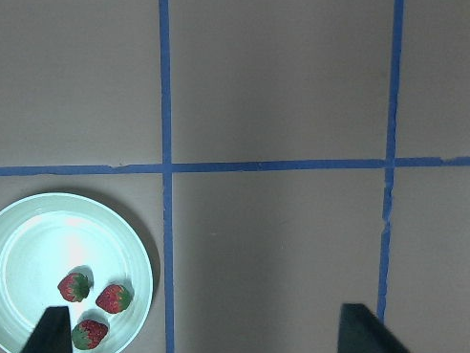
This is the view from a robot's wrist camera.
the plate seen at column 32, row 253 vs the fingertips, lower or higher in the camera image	higher
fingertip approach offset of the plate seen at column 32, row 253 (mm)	316
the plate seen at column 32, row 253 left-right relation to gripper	left
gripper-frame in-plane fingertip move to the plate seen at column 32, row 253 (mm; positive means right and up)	-171, -77
